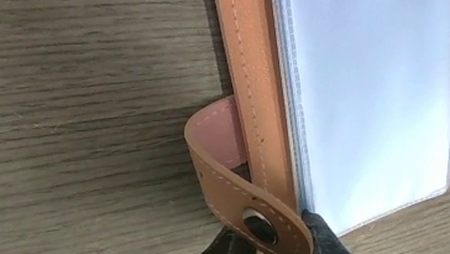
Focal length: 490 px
Prompt: Ignoring left-right and up-down, how far ahead of the fingers along the gripper's axis is the card holder @ (449, 29)? Report lengths in cm. No need to be exact. Use a full sentence.
Response: The axial distance from the jaws to the card holder @ (449, 29) is 3 centimeters.

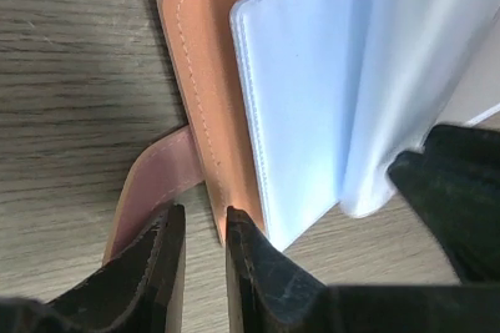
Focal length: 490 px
Prompt: Ignoring left-right and up-down, how far ahead of the fingers along the gripper's axis is the card holder @ (350, 56)? Report lengths in cm. No need to be exact. Use a full sentence.
Response: The axial distance from the jaws to the card holder @ (350, 56) is 3 centimeters.

